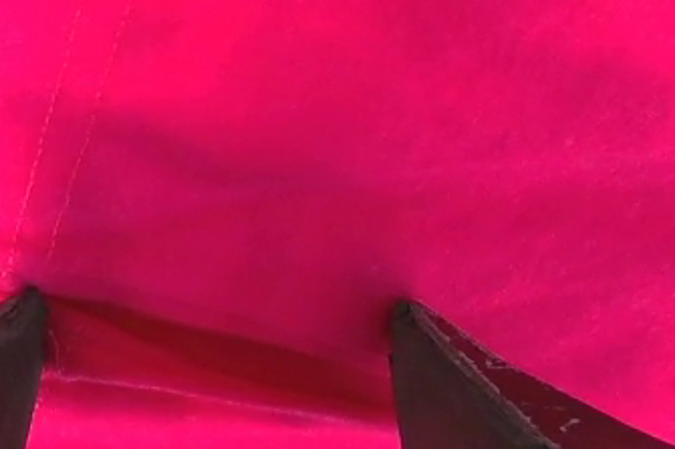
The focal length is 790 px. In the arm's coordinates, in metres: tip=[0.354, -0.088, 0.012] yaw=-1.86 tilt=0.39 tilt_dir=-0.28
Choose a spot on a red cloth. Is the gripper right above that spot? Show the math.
Red cloth: pixel (258, 69)
Spot straight below the gripper: (213, 314)
Gap right in the image ~ 0.009 m
Gap up in the image ~ 0.048 m
Image right, in the arm's axes = (cos(yaw), sin(yaw)) = (cos(-1.86), sin(-1.86)) = (-0.285, -0.958)
Image up, in the arm's axes = (-sin(yaw), cos(yaw)) = (0.958, -0.285)
Move = gap right * image right + gap up * image up = 0.009 * (-0.285, -0.958) + 0.048 * (0.958, -0.285) = (0.043, -0.022) m
Goal = tip + move = (0.354, -0.088) + (0.043, -0.022) = (0.397, -0.110) m
Length of the move = sqrt(0.043**2 + (-0.022)**2) = 0.048 m
Lined up (within 0.02 m)? 0.048 >= 0.02, so no
